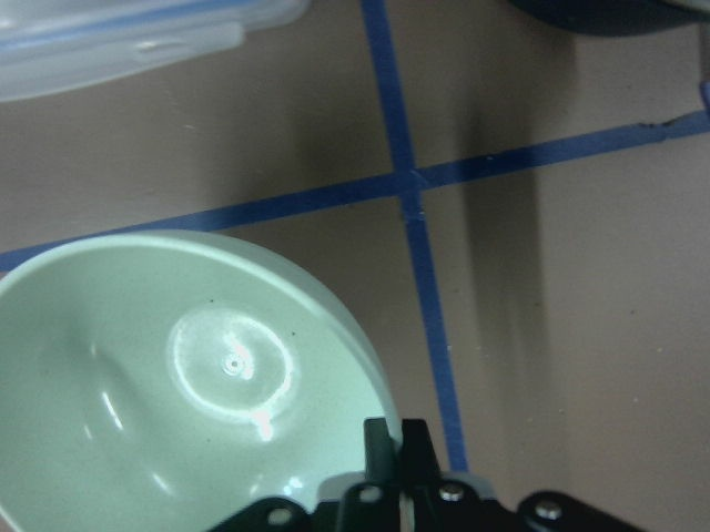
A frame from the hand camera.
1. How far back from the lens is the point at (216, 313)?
19 cm
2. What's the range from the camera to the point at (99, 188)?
24 cm
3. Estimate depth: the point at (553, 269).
24 cm
